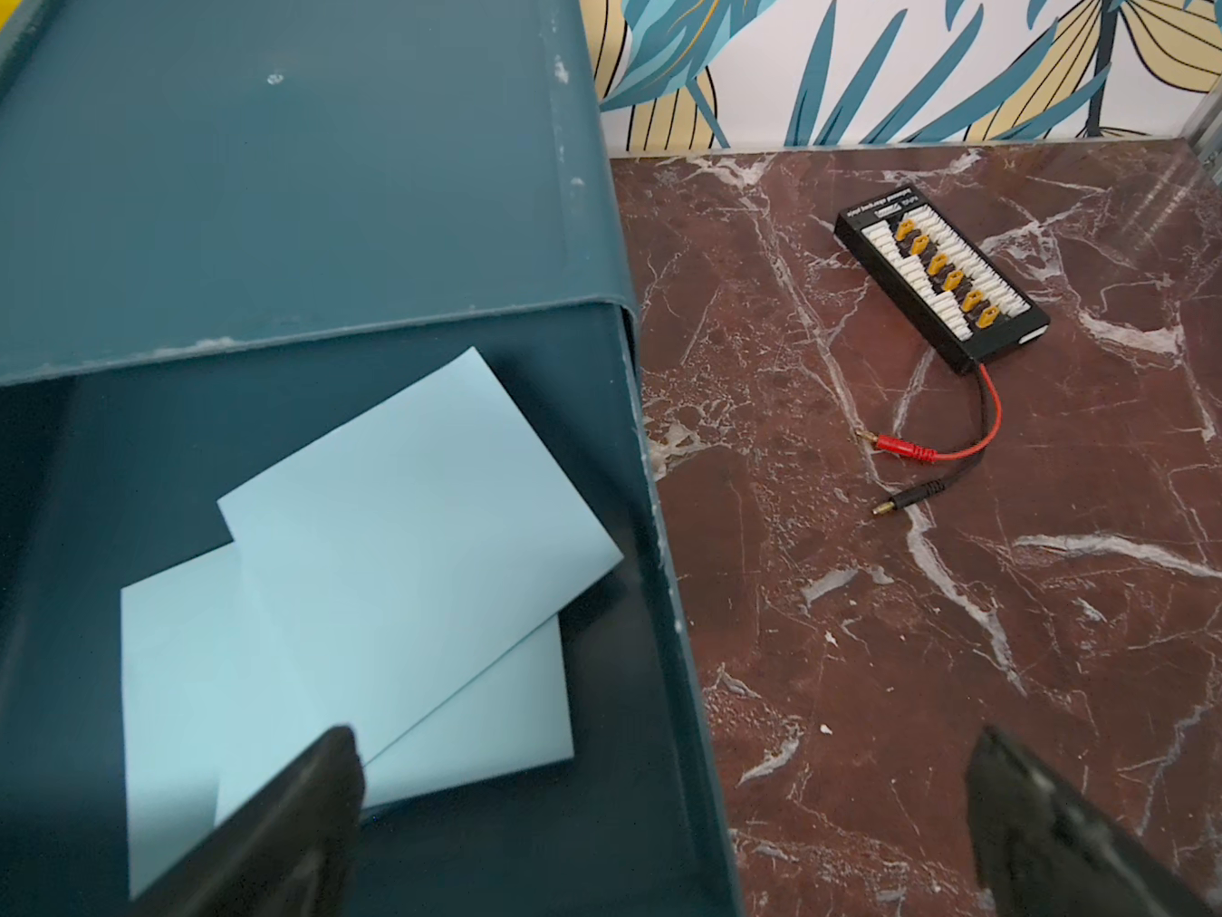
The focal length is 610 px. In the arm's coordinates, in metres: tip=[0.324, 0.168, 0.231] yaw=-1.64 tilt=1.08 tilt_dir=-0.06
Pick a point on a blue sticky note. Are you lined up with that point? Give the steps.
Blue sticky note: pixel (419, 535)
Spot straight below the gripper: (675, 835)
Gap right in the picture ≈ -0.068 m
Gap up in the picture ≈ 0.056 m
Picture right, in the arm's axes = (cos(yaw), sin(yaw)) = (cos(-1.64), sin(-1.64)) = (-0.069, -0.998)
Picture up, in the arm's axes = (-sin(yaw), cos(yaw)) = (0.998, -0.069)
Move = gap right × picture right + gap up × picture up = -0.068 × (-0.069, -0.998) + 0.056 × (0.998, -0.069) = (0.061, 0.064) m
New position = tip + move = (0.324, 0.168) + (0.061, 0.064) = (0.385, 0.232) m
Distance to move = √(0.061² + 0.064²) = 0.088 m
Lined up (within 0.02 m)? 0.088 ≥ 0.02, so no
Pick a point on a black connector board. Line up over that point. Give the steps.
Black connector board: pixel (969, 309)
Spot straight below the gripper: (675, 835)
Gap right in the picture ≈ 0.198 m
Gap up in the picture ≈ 0.272 m
Picture right, in the arm's axes = (cos(yaw), sin(yaw)) = (cos(-1.64), sin(-1.64)) = (-0.069, -0.998)
Picture up, in the arm's axes = (-sin(yaw), cos(yaw)) = (0.998, -0.069)
Move = gap right × picture right + gap up × picture up = 0.198 × (-0.069, -0.998) + 0.272 × (0.998, -0.069) = (0.258, -0.216) m
New position = tip + move = (0.324, 0.168) + (0.258, -0.216) = (0.582, -0.048) m
Distance to move = √(0.258² + (-0.216)²) = 0.336 m
Lined up already (within 0.02 m)? 0.336 ≥ 0.02, so no
